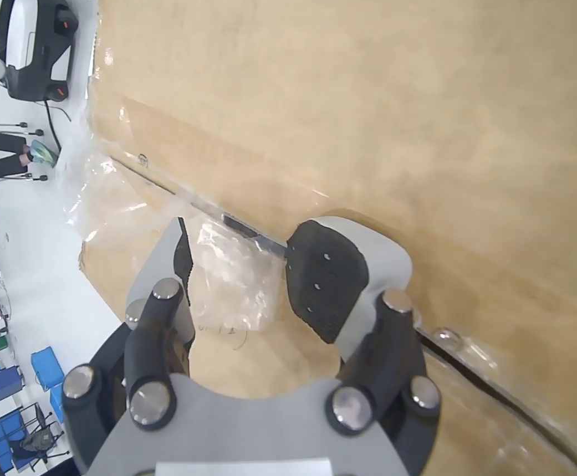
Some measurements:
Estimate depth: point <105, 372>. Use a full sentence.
In camera coordinates, point <105, 372> has a depth of 0.06 m.
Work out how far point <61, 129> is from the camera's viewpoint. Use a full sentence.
The distance from the camera to point <61, 129> is 1.60 m.
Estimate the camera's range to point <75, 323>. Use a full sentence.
In this image, the depth of point <75, 323> is roughly 2.16 m.
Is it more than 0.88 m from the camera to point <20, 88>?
yes
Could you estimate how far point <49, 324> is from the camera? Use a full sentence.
Along the camera's viewing axis, point <49, 324> is 2.51 m out.
